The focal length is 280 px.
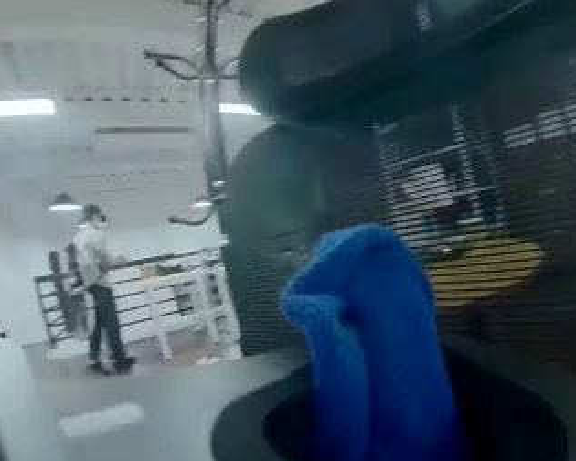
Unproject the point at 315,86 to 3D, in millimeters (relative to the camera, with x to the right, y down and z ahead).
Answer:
(19, -132, 240)

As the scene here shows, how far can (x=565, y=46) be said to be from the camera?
0.08 metres

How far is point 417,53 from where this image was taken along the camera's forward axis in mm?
163

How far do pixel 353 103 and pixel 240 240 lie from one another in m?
0.20

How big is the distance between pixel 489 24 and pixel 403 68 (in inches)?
2.86

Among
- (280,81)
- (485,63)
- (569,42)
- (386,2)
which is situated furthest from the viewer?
(280,81)

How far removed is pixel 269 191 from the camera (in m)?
0.31

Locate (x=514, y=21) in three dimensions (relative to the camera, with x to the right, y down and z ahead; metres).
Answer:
(0.130, -0.134, 0.103)

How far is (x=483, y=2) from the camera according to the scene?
112mm

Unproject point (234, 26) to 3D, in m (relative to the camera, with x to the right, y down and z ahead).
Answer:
(-0.600, -1.768, 2.215)

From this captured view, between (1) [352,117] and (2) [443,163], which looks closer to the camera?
(2) [443,163]

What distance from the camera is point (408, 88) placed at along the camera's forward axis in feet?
0.58

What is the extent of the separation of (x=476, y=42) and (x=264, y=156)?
0.24m

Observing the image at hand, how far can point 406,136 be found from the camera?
0.608 ft

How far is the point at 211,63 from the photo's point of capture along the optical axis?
0.62m

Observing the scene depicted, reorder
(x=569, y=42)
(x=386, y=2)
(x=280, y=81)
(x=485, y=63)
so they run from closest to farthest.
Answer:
1. (x=569, y=42)
2. (x=485, y=63)
3. (x=386, y=2)
4. (x=280, y=81)

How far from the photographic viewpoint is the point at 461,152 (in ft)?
0.50

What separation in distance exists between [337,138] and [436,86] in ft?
0.33

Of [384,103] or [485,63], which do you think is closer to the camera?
[485,63]

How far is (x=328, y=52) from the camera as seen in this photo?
22.6 cm

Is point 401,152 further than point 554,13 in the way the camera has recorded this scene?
Yes

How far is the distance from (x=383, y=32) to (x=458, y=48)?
0.07 m

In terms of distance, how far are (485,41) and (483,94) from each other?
3.9 cm
